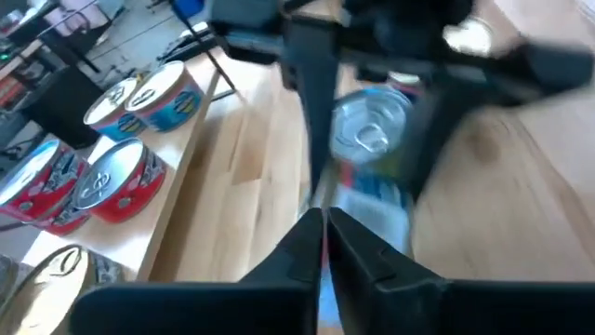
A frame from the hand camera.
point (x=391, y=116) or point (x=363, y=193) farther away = Point (x=391, y=116)
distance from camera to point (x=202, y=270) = 0.27 m
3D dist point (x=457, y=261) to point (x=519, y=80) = 0.11 m
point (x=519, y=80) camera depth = 0.14 m
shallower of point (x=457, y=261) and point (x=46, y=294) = Point (x=457, y=261)
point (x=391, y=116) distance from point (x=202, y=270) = 0.21 m
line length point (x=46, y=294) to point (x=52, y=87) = 3.46 m
